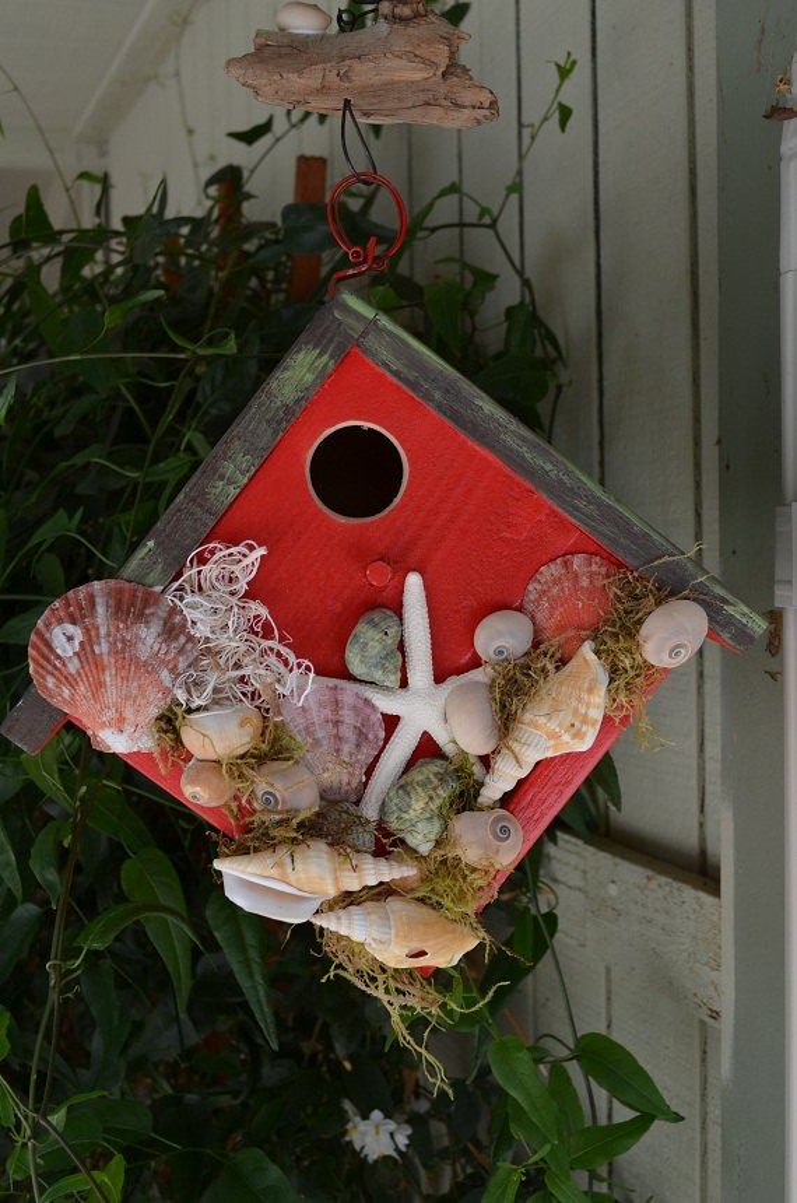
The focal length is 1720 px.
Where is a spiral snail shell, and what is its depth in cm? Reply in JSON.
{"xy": [485, 838], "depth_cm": 63.6}
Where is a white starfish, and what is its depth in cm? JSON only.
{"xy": [411, 701], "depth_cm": 65.6}
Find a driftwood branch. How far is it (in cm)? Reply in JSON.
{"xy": [371, 73], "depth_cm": 59.3}
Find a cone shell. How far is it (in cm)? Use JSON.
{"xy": [318, 867], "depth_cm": 62.5}
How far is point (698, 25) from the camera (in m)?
0.747
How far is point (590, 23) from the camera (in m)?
0.837
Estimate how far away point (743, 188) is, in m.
0.727
